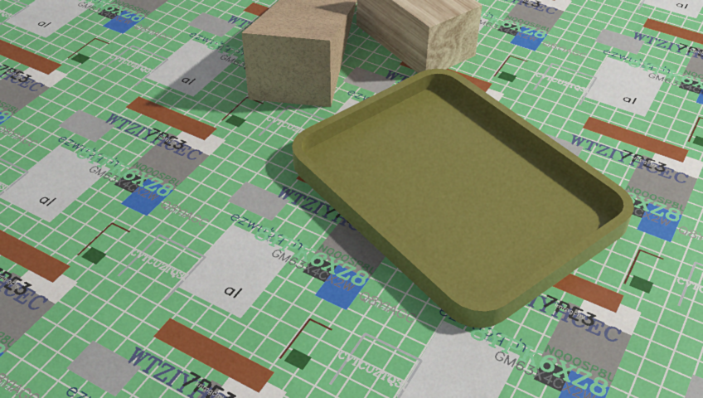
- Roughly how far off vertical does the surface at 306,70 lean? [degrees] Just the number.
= 0
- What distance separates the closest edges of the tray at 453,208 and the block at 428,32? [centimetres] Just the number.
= 1.0
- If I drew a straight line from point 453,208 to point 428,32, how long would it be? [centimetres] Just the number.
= 15.8
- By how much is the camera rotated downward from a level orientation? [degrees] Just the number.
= 45
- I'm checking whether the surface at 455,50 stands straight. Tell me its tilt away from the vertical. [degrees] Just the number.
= 0
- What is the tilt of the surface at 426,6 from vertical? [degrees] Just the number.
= 90
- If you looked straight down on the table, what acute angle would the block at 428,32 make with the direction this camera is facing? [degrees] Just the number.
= 36
